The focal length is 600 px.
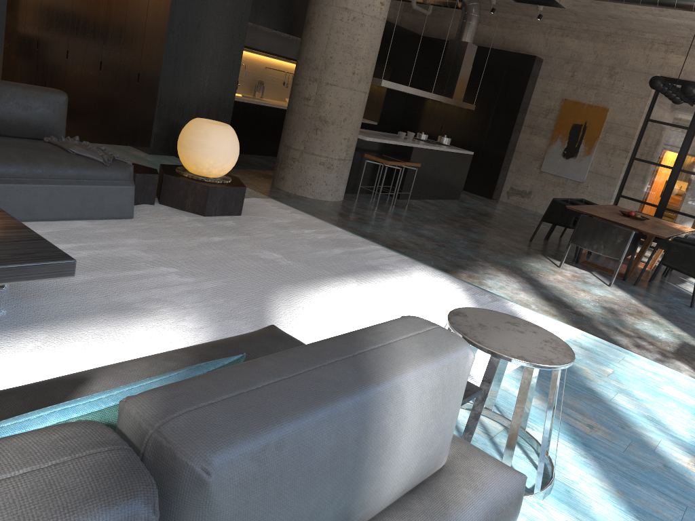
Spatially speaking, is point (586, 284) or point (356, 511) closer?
point (356, 511)

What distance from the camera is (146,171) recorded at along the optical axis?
170 inches

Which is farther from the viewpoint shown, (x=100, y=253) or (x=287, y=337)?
(x=100, y=253)

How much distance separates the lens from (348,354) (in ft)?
3.71

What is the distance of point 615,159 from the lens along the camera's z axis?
1173 centimetres

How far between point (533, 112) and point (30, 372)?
12226 millimetres

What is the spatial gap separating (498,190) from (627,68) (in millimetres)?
3362

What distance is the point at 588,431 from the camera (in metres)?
2.60

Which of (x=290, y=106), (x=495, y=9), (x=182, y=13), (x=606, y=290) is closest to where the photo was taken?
(x=182, y=13)

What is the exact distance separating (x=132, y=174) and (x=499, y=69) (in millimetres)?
10437

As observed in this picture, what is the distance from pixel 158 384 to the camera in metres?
1.07

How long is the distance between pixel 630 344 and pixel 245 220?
11.9 ft

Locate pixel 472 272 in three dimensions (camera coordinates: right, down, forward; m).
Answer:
(1.37, 0.13, 6.60)

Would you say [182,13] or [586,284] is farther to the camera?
[586,284]

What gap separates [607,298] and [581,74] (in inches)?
266

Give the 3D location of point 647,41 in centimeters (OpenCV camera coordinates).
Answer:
(559, -408, 1123)

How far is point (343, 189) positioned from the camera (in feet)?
28.6

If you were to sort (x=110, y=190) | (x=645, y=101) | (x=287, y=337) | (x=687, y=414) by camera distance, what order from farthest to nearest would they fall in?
(x=645, y=101) → (x=110, y=190) → (x=687, y=414) → (x=287, y=337)

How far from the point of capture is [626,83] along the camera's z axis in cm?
1151

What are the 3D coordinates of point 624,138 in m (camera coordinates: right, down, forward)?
(5.33, -2.36, 11.61)

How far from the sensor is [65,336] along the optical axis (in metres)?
2.31

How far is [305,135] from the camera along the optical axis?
26.9ft

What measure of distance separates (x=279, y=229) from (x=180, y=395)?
371 centimetres
